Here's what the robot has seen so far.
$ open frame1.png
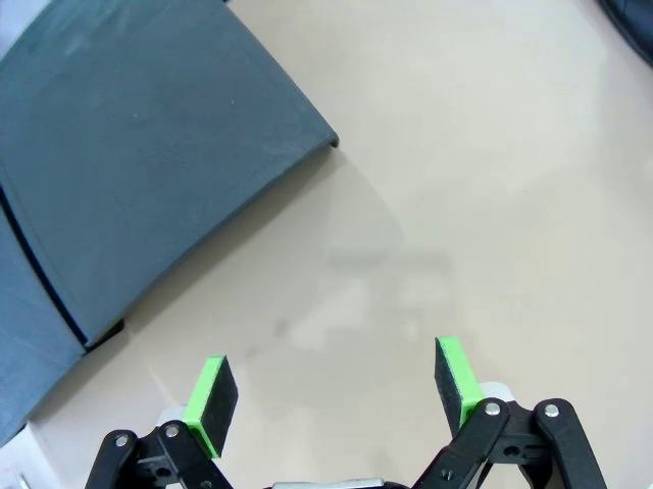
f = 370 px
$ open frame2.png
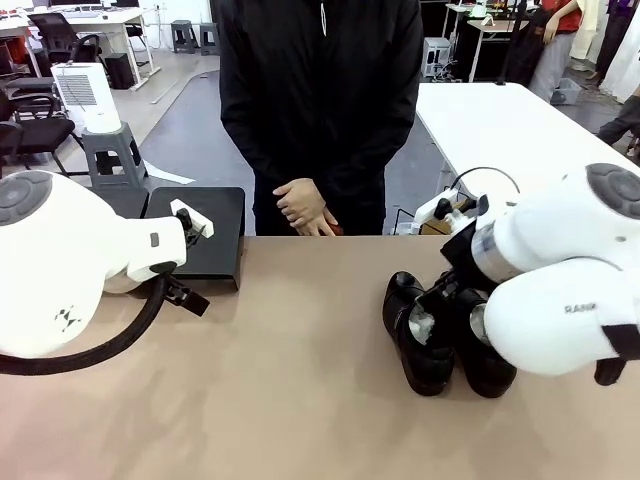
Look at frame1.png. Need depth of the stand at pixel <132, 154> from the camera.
Roughly 7.8 inches.
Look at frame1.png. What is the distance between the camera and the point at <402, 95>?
Roughly 10.0 inches.
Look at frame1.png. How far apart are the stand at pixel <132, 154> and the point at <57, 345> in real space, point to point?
Roughly 5.9 inches.
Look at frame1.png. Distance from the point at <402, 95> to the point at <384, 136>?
Roughly 1.5 inches.
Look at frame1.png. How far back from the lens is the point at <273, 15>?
Roughly 11.0 inches.
